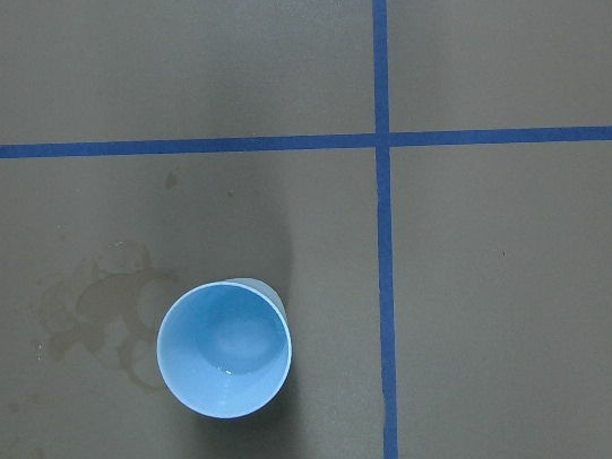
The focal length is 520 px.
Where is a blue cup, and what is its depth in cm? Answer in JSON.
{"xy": [224, 339], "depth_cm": 37.0}
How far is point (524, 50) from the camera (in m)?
0.374
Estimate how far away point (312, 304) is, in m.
0.378
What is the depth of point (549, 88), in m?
0.372
